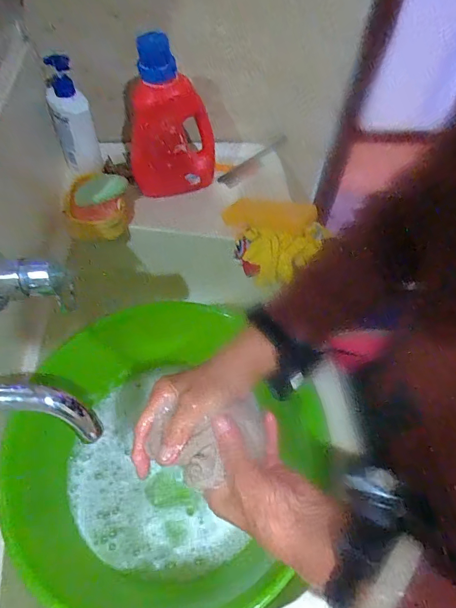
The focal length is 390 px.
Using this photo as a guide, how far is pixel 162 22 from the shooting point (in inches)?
23.63

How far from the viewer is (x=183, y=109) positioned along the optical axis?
0.63m

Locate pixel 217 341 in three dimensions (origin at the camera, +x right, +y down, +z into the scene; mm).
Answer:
(-17, 59, 611)

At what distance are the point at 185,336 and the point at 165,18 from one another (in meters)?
0.48

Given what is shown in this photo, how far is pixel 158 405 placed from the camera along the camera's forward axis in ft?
1.25

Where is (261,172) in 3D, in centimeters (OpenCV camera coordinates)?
(6.5, -25.6, 76.2)

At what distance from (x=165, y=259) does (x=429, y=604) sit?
1.899 feet

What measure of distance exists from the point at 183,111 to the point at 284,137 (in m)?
0.23

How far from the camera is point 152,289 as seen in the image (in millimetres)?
734

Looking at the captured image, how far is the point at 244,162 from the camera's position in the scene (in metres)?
0.75

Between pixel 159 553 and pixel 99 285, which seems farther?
pixel 99 285

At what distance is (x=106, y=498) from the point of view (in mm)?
516

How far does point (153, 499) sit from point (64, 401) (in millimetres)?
236

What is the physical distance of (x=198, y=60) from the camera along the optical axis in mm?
670

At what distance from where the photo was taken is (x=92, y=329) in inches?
22.43

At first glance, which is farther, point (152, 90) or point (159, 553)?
point (152, 90)

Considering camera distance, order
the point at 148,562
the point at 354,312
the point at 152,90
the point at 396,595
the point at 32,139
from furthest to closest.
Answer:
the point at 32,139, the point at 152,90, the point at 148,562, the point at 354,312, the point at 396,595

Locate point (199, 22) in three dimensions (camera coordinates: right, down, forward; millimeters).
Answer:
(-41, -405, 560)

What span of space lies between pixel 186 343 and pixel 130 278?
19.0 centimetres

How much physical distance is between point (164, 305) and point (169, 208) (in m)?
0.23

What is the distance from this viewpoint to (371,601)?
0.26 metres

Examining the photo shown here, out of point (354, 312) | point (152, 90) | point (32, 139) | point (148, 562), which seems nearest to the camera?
point (354, 312)

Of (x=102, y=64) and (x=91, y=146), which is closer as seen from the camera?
(x=102, y=64)
